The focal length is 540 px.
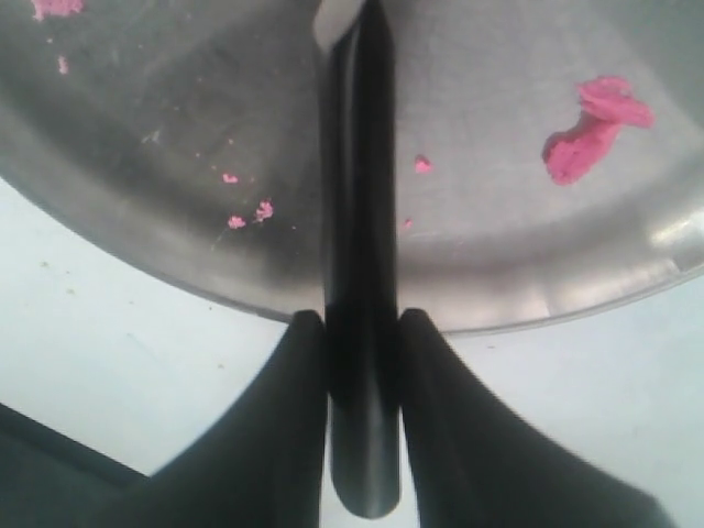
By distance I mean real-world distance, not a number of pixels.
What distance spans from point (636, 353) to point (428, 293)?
0.079 m

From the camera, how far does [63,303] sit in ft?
0.572

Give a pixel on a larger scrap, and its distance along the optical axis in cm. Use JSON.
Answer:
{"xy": [594, 132], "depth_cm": 14.2}

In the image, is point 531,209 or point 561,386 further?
point 561,386

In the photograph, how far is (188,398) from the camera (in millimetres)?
196

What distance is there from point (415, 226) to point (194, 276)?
66mm

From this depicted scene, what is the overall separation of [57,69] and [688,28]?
0.490 ft

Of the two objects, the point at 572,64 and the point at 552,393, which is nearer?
the point at 572,64

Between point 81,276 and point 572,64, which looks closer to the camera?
point 572,64

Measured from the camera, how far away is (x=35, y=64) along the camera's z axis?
0.132 meters

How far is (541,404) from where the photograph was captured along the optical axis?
199mm

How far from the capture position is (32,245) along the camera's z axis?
16.3 cm

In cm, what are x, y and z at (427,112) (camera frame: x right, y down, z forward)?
(2.0, -3.3, 13.9)

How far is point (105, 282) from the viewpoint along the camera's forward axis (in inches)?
6.69

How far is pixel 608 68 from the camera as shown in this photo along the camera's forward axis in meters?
0.134

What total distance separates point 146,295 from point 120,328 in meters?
0.018

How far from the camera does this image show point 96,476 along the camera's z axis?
0.219 m

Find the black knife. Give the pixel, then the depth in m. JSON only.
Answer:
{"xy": [358, 208], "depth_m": 0.118}

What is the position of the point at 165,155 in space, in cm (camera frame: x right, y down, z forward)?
(-4.9, -2.2, 14.4)
